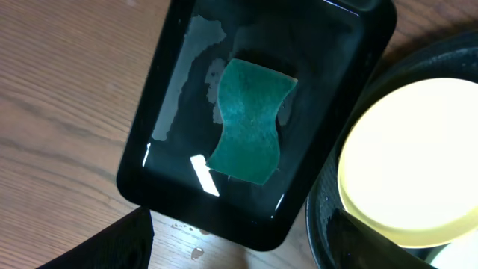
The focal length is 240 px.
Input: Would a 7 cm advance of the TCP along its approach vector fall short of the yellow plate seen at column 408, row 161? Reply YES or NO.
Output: YES.
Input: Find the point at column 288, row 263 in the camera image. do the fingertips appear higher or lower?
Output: Higher.
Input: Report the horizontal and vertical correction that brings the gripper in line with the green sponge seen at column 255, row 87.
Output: Right 1.4 cm, up 1.2 cm.
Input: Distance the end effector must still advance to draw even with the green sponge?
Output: Approx. 15.5 cm.
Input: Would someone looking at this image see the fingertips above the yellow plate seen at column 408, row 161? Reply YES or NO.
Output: NO.
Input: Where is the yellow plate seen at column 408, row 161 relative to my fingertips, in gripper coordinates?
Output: Right 18.8 cm, down 7.2 cm, forward 15.8 cm.
